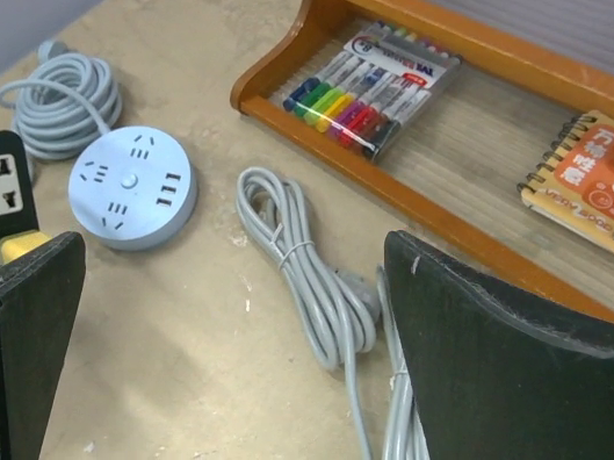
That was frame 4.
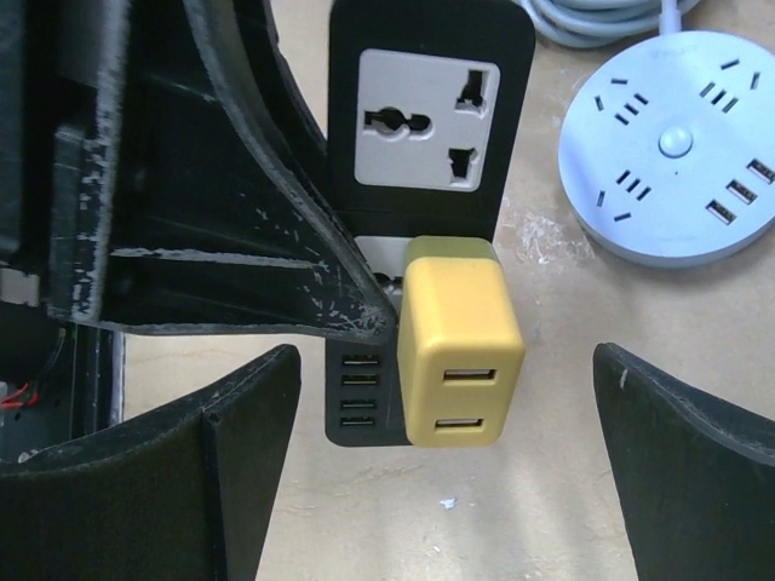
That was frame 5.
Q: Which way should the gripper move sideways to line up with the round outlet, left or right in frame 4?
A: left
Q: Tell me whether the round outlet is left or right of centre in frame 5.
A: right
